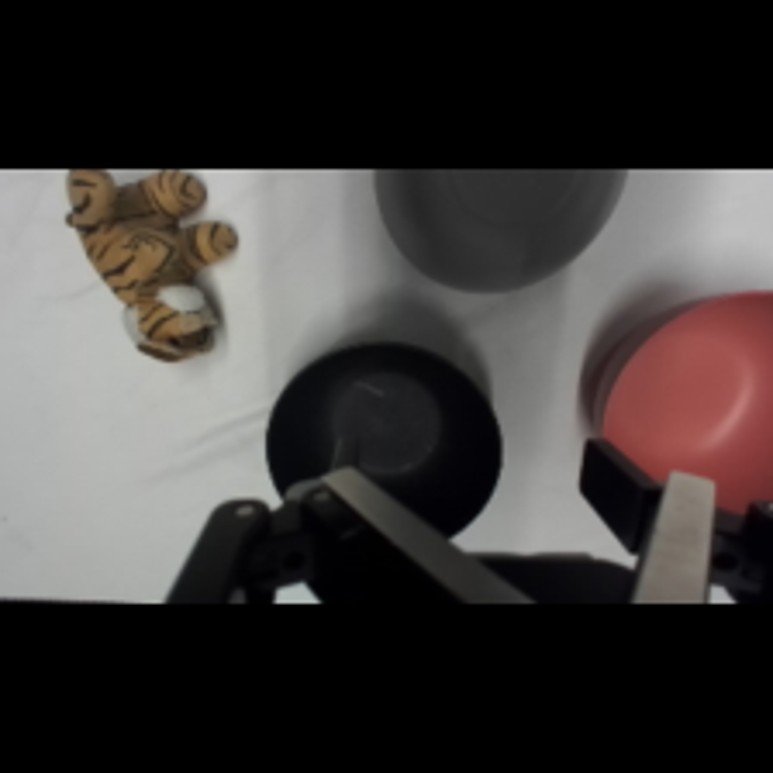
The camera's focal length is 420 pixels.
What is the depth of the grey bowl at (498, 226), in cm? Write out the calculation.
True size: about 14.0 cm
Edges: (388, 231), (598, 231)
Apparent size = 598 - 388 = 210 px
Depth = focal length * true size / apparent size = 420 * 14.0 / 210 = 28.0 cm
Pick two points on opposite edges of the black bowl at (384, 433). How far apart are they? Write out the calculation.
True size: about 17.2 cm
Edges: (277, 403), (498, 458)
Apparent size = sqrt((498 - 277)^2 + (458 - 403)^2) = 228 px
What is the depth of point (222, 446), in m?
0.384
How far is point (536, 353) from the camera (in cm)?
34.5
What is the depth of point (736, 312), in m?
0.304
